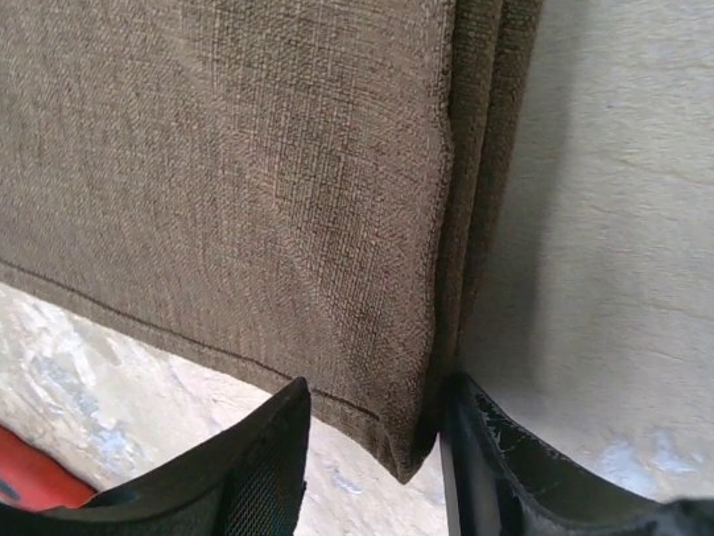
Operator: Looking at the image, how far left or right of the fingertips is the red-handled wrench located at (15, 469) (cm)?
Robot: Left 17.4 cm
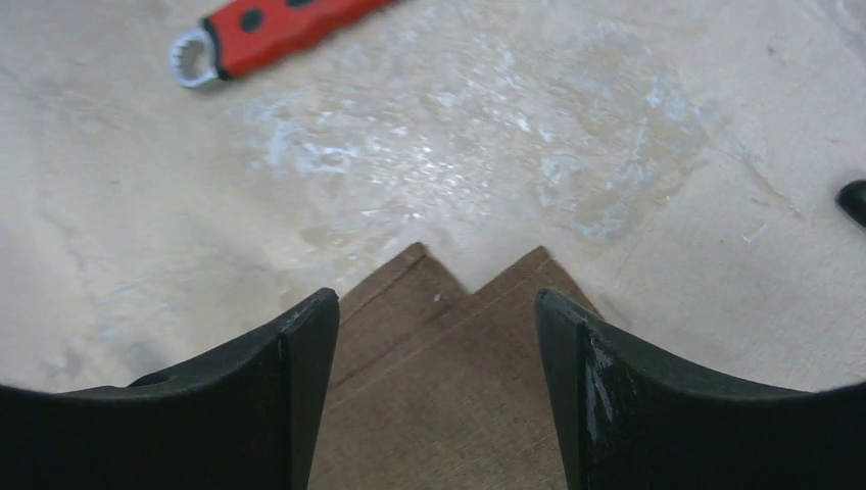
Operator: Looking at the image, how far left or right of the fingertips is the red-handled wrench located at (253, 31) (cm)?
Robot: Left 9.0 cm
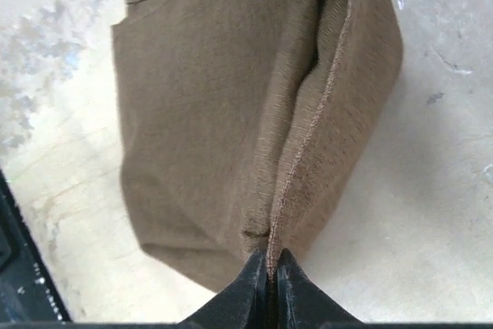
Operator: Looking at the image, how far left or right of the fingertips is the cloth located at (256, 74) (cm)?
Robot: Left 1.1 cm
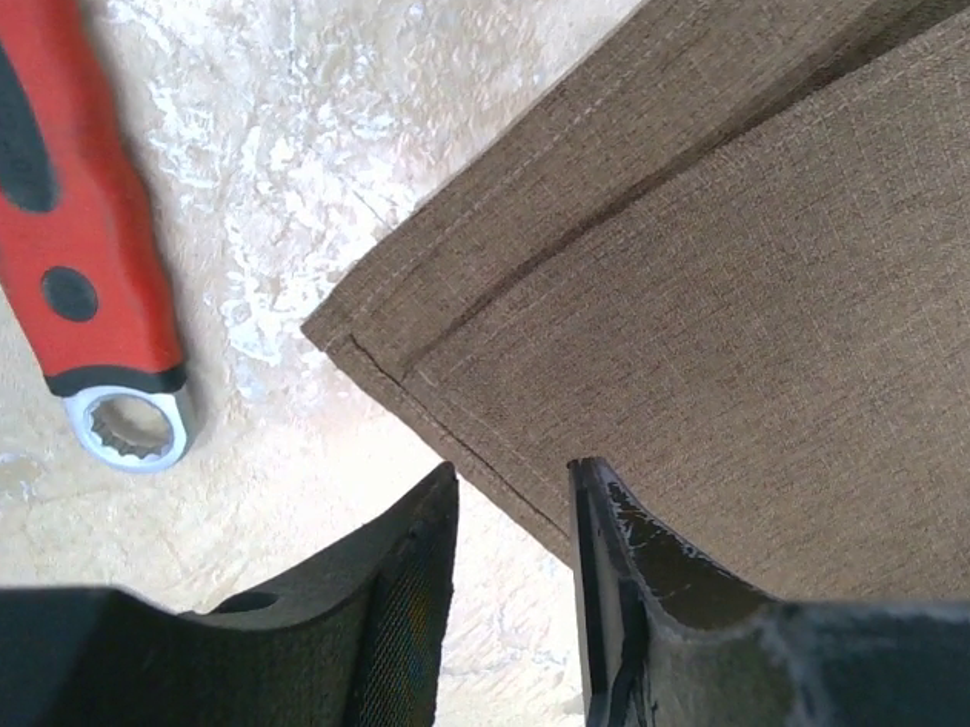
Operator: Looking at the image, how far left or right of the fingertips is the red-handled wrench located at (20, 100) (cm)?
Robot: Left 10.6 cm
